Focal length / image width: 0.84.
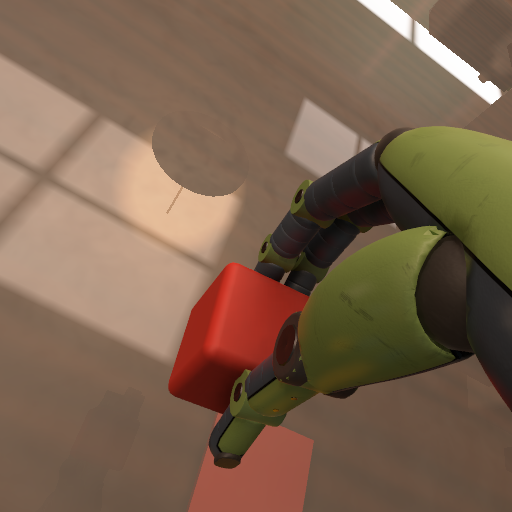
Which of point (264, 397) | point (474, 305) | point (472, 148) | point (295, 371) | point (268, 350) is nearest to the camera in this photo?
point (474, 305)

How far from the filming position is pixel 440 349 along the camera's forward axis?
3.18 inches

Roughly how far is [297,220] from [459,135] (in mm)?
88

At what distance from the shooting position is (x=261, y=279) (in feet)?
0.60

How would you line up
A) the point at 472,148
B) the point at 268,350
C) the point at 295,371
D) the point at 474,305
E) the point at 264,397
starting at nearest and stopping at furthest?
the point at 474,305
the point at 472,148
the point at 295,371
the point at 264,397
the point at 268,350

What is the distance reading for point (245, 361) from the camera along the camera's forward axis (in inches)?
6.23

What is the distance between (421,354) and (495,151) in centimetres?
4.3

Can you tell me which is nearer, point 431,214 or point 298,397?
point 431,214

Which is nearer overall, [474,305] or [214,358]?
[474,305]

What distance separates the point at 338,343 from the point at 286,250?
3.78 inches

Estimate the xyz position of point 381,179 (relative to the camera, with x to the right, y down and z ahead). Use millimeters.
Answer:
(32, -20, 111)

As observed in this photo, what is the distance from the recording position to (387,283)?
0.269 ft

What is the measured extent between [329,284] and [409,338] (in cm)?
2.3

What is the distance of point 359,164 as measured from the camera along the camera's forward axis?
0.14 m

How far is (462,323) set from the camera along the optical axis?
0.07 metres

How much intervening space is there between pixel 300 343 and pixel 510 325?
0.06m

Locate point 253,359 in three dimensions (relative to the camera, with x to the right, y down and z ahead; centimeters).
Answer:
(-0.1, 3.8, 16.0)

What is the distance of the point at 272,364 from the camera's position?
0.13 m

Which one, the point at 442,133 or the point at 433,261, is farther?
the point at 442,133

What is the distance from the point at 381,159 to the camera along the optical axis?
0.383 ft

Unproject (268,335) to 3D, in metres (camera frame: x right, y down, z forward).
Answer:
(0.005, 0.031, 0.169)

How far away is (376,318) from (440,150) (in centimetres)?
4.1

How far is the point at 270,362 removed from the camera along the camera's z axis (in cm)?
13.7
